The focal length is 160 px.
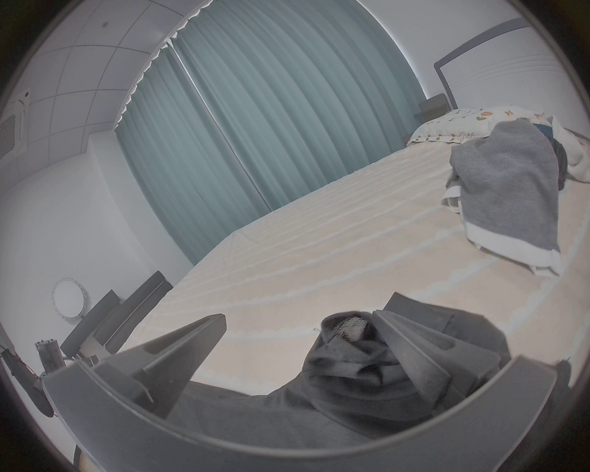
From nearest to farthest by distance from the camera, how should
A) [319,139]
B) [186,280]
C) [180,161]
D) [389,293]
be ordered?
[389,293]
[186,280]
[319,139]
[180,161]

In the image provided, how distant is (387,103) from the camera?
0.931m

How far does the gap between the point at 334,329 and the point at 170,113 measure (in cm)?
224.8

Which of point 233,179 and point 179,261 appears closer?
point 233,179

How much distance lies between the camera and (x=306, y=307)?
22.1cm

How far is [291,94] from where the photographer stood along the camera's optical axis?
1.023 metres

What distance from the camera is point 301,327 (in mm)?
193

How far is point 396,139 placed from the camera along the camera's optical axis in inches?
41.58

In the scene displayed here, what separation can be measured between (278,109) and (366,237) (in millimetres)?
1345

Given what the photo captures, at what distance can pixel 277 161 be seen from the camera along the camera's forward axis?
1.305 metres

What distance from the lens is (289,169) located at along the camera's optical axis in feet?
4.338

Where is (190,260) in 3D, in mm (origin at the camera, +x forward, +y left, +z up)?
(2144, 1571, -371)

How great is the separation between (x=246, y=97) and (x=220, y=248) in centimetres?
127.8

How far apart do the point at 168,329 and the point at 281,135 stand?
1428mm

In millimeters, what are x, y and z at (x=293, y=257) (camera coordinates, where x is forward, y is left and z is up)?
(377, 3, -50)

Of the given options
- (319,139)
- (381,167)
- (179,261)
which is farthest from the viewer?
(179,261)

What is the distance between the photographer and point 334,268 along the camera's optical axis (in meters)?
0.263

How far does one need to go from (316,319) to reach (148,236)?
8.195ft

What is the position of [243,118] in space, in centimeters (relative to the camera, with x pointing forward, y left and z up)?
(117.1, 44.6, 102.9)

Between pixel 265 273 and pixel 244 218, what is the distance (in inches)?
54.04

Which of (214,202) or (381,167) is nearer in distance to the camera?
(381,167)

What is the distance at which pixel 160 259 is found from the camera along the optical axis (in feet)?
5.755

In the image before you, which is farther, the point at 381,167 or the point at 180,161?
the point at 180,161
